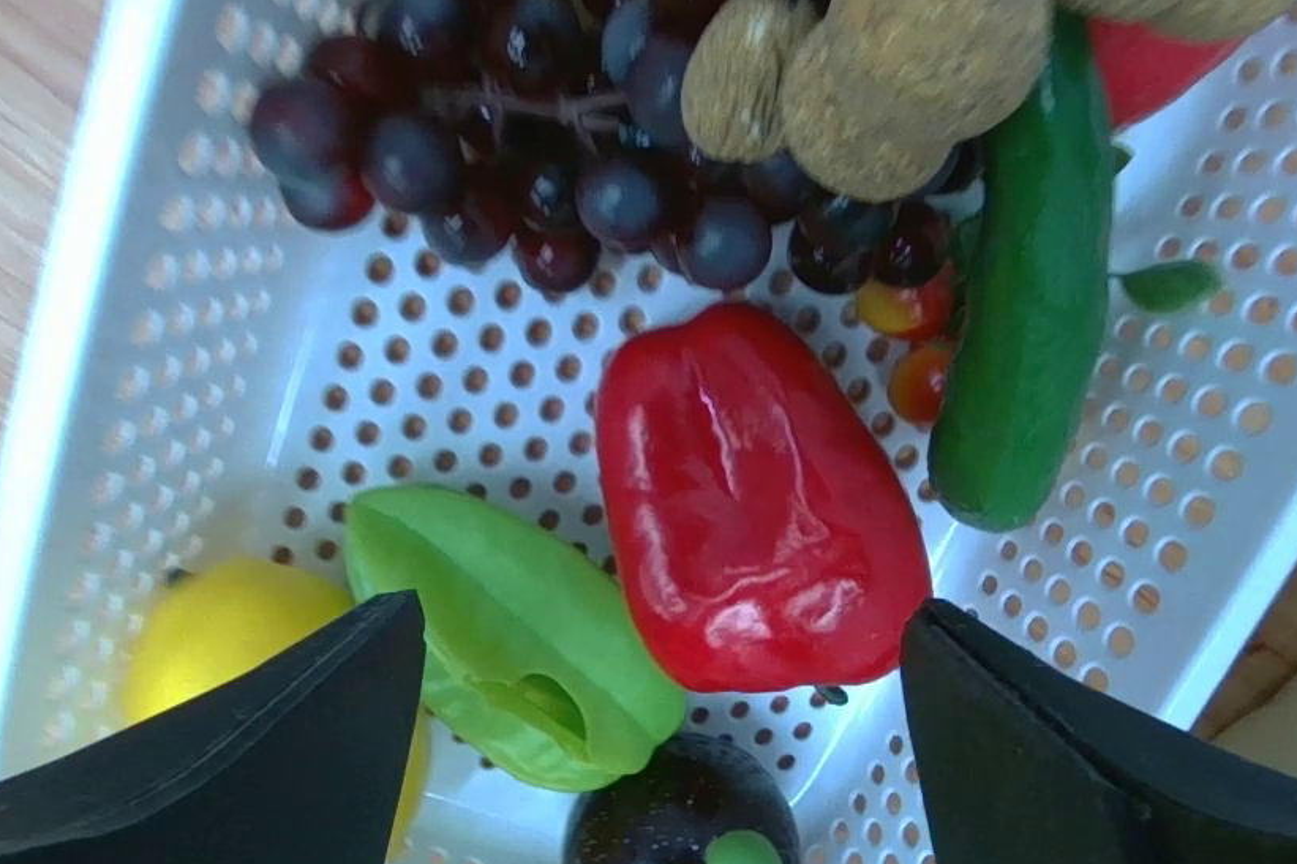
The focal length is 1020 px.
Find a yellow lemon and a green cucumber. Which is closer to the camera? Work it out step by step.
Yellow lemon: pixel (218, 632), depth ≈ 22.8 cm
Green cucumber: pixel (1032, 289), depth ≈ 20.0 cm
Comparison: 20.0 < 22.8
Closer: green cucumber
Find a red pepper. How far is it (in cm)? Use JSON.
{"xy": [752, 503], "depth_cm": 21.4}
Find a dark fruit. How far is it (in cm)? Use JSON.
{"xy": [681, 847], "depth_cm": 25.2}
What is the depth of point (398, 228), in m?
0.254
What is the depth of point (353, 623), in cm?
13.0
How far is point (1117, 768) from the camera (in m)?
0.082
